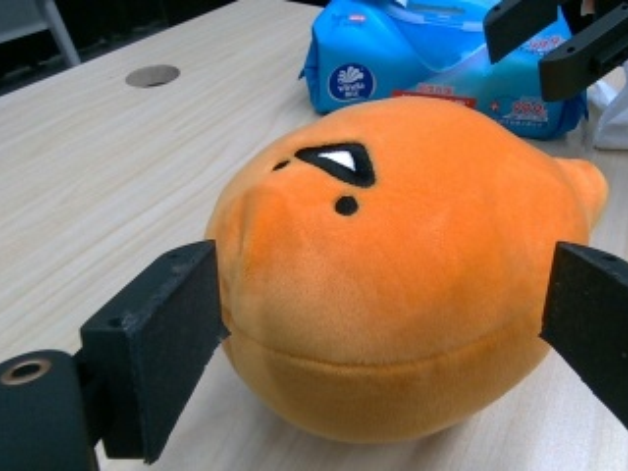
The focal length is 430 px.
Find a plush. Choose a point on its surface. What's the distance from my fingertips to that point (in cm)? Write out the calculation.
Where the fingertips would meet: at (381, 263), depth ≈ 11.4 cm
Plush: at (389, 220), depth ≈ 10.7 cm
Ahead = object depth - fingertip depth = 10.7 - 11.4 = -0.7 cm
Right of the fingertips ≈ 0.1 cm
Down from the fingertips ≈ -1.1 cm
Distance = sqrt(ahead^2 + right^2 + down^2) = sqrt((-0.7)^2 + 0.1^2 + (-1.1)^2) = 1.3 cm
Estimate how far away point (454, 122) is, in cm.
13.3
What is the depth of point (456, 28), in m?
0.30
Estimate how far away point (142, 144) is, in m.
0.32
